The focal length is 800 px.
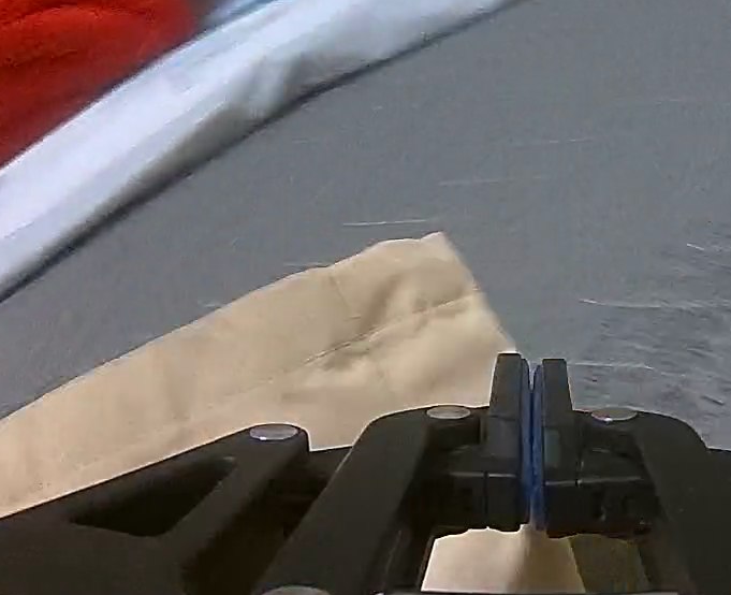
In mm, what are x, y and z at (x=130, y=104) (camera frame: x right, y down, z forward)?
(-231, -175, 735)

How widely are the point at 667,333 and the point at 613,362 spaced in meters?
0.024

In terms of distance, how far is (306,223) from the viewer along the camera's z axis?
484 millimetres

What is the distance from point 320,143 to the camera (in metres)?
0.557

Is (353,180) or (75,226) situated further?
(75,226)

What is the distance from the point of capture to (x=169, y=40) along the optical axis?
30.58 inches

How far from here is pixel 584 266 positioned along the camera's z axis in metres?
0.344

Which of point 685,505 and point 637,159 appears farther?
point 637,159

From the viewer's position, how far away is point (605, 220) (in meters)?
0.359

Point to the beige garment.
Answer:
(284,358)

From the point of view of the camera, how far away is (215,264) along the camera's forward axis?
19.70 inches

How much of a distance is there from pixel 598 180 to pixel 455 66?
20.4 centimetres

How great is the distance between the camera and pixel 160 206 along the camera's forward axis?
606mm

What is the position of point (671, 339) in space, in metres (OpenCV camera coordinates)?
(0.116, 0.018, 0.292)

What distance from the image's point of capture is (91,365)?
488 millimetres

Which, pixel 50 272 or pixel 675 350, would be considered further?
pixel 50 272

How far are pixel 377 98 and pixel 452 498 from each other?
1.640ft

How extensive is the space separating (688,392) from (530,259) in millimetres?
115
